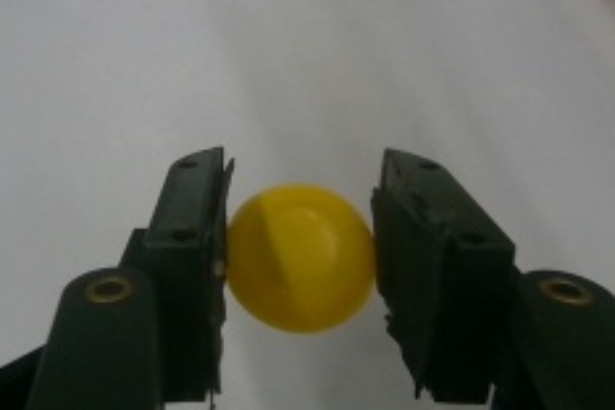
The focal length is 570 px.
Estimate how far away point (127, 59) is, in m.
0.209
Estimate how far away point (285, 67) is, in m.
0.210
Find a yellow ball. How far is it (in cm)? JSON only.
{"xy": [298, 235], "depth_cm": 8.7}
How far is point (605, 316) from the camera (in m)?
0.065
